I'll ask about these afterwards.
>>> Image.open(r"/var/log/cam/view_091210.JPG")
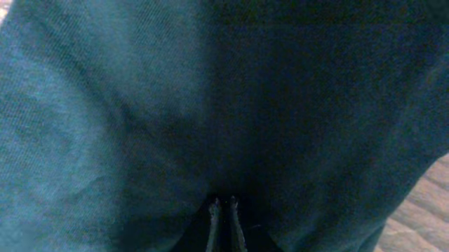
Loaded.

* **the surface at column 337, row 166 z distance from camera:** 105 mm
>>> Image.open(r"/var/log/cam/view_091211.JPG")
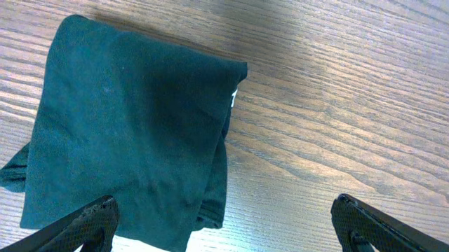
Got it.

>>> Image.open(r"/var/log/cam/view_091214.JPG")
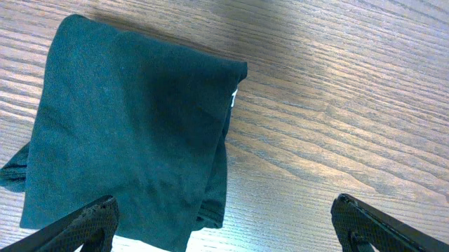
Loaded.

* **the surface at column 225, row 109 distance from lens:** 193 mm
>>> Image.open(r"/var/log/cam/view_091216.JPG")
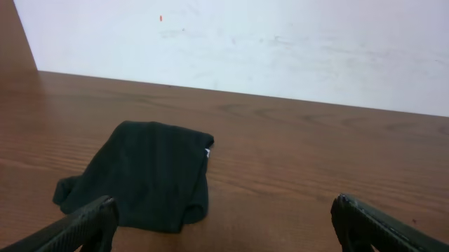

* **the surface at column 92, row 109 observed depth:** 468 mm
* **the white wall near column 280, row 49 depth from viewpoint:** 539 mm
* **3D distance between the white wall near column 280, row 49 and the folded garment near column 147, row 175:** 418 mm
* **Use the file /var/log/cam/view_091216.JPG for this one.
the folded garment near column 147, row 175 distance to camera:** 292 mm
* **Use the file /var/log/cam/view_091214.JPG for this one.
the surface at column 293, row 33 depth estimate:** 230 mm
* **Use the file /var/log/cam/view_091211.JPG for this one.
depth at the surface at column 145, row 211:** 189 mm
